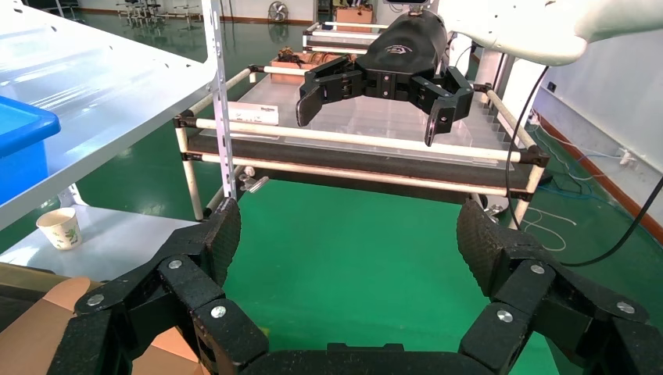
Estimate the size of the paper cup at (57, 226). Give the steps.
Real span ~ 9.5 cm
Edge pixels: (53, 210), (64, 249)
Span in the image = sqrt((64 - 53)**2 + (249 - 210)**2) = 41 px
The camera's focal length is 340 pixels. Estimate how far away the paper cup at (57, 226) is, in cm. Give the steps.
Distance = focal length * real span / span in the image = 340 * 9.5 / 41 = 78.8 cm
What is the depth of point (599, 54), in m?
2.548
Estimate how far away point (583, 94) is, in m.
2.680
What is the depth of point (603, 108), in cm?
244.8
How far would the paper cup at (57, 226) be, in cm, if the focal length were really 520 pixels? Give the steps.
Distance = focal length * real span / span in the image = 520 * 9.5 / 41 = 120.5 cm
